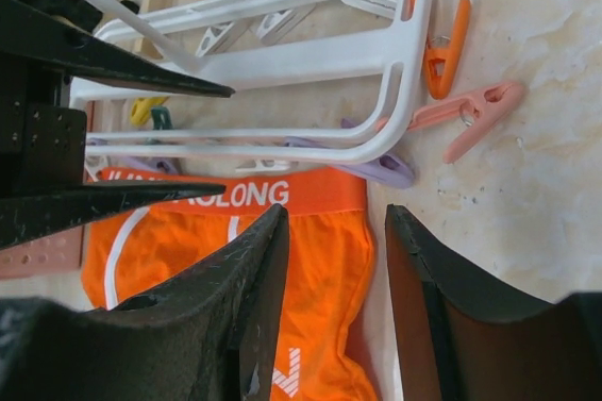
**Which side edge of the frame is the underwear seen at (x=149, y=241) farthest from: left or right?**
right

**Measuring each object's horizontal distance from the right edge of the image, which is farther, the orange clothespin seen at (x=442, y=55) or the underwear seen at (x=149, y=241)?**
the underwear

**If this photo were turned upside down, which would then appear higher in it: the orange clothespin seen at (x=442, y=55) or the underwear seen at (x=149, y=241)?**
the underwear

